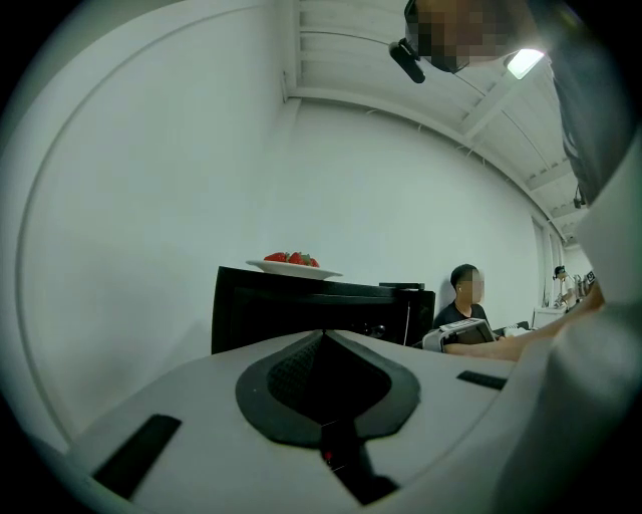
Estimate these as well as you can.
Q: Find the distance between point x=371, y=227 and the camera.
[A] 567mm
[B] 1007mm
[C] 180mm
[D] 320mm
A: B
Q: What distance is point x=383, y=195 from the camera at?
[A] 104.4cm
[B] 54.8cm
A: A
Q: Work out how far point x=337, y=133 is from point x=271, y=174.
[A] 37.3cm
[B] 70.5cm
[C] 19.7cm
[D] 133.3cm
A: B
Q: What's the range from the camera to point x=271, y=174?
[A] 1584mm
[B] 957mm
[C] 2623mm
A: B
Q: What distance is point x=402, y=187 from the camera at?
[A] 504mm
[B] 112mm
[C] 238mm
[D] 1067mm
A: D
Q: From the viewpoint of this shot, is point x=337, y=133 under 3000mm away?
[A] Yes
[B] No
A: A
